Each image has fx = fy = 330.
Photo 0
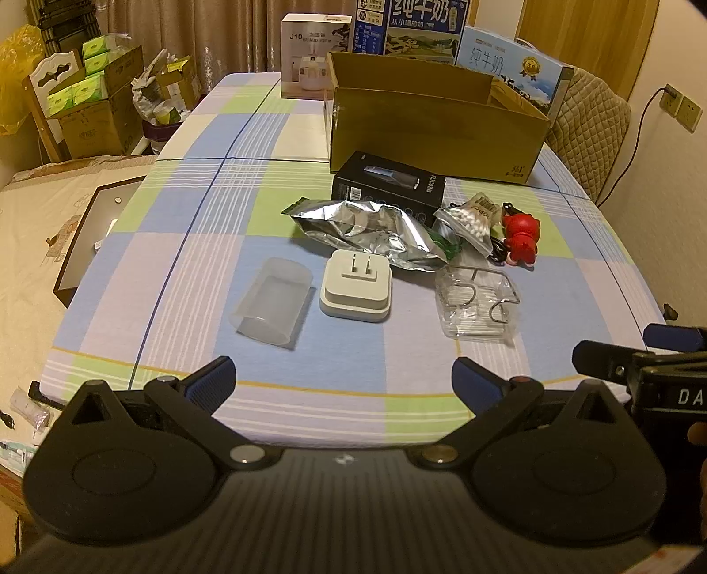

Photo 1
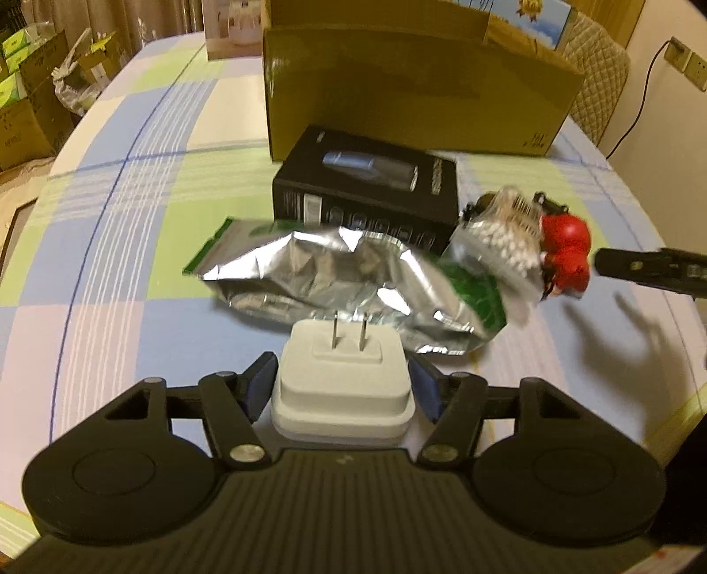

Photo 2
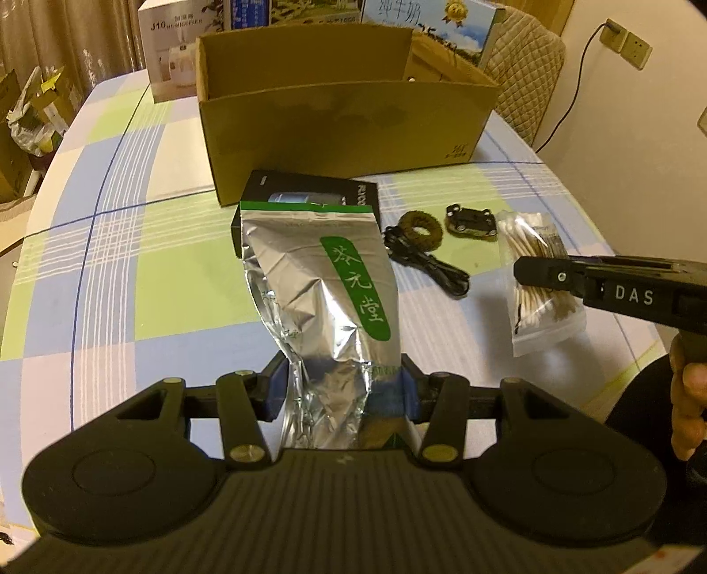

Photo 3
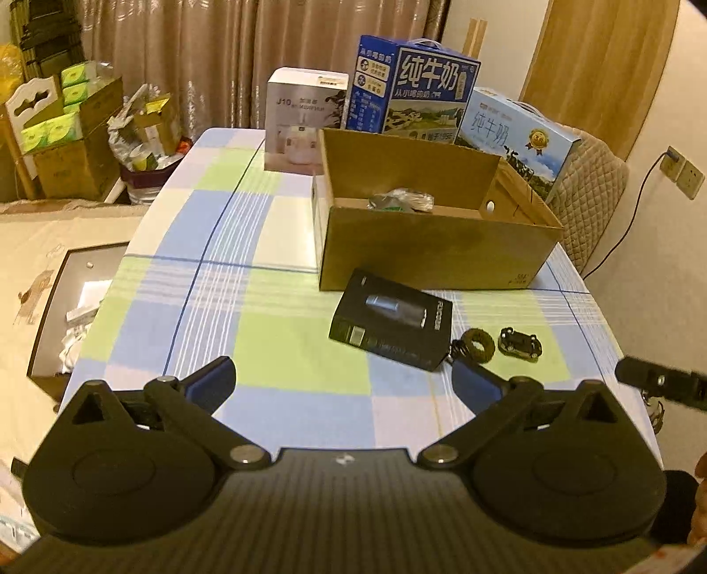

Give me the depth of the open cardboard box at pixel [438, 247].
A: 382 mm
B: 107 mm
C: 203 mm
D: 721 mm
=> A
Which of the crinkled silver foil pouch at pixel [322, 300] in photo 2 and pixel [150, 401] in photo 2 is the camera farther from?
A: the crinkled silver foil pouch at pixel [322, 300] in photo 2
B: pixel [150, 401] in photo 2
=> A
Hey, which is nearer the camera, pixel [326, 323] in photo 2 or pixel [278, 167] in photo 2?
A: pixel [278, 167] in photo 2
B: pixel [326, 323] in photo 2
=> B
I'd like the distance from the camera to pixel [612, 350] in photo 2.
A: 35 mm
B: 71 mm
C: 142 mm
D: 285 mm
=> D
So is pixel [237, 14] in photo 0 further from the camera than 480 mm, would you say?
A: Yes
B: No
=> A
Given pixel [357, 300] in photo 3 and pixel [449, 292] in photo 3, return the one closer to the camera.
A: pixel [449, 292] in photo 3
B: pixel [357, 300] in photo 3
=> B
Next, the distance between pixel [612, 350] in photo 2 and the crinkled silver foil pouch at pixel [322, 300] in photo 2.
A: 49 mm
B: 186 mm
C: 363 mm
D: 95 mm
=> C
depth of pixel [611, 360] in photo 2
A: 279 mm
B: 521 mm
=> A
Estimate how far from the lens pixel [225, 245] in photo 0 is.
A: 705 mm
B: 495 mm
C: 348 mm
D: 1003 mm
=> C
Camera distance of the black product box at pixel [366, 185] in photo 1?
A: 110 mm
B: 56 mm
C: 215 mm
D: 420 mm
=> C
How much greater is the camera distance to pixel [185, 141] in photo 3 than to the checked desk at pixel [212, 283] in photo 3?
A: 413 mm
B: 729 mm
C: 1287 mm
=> B
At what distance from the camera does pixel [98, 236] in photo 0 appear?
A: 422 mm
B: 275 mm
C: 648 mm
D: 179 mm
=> C
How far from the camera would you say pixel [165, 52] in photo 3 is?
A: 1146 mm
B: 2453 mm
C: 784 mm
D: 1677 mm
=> A
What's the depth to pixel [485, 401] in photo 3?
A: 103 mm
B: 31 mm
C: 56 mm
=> A
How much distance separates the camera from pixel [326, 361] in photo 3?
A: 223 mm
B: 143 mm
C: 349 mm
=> C
